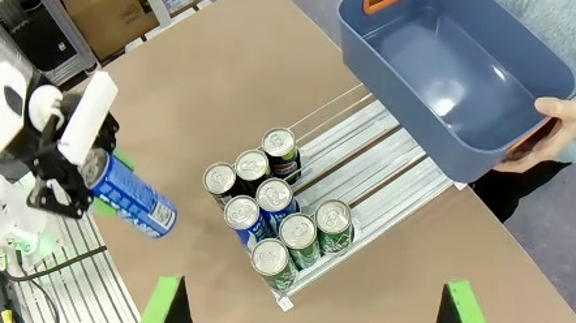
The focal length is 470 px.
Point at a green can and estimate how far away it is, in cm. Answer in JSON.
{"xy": [299, 232], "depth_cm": 63.8}
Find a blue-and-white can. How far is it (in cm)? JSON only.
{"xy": [111, 180], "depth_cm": 47.2}
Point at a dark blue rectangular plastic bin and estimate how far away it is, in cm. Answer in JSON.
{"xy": [455, 67], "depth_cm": 63.4}
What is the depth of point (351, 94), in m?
0.896
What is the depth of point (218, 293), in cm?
75.2
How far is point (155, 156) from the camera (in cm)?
88.0
